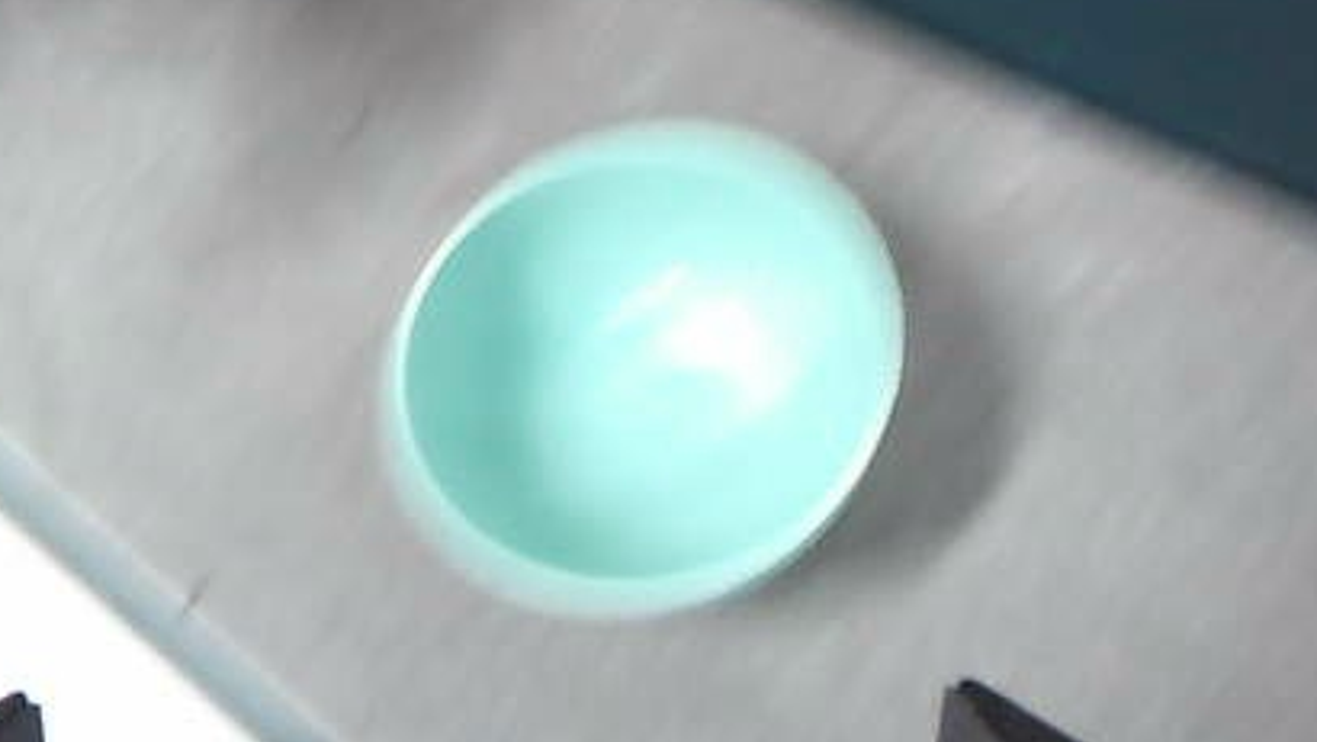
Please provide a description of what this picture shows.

The picture shows an empty, glossy mint-green bowl on a grey surface, with dark gripper tips visible along the bottom edge and a dark blue area in the upper right corner.

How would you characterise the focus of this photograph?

Soft and somewhat blurry.

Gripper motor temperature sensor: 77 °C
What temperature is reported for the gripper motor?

77 °C.

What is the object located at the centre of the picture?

It is a bowl.

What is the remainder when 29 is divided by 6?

The remainder is 5.

Can you tell how far the teal bowl @ <650, 364> is from the camera? [mm] No need to be exact.

391 millimeters.

How broad is the teal bowl @ <650, 364>? [mm] No need to be exact.

124 millimeters.

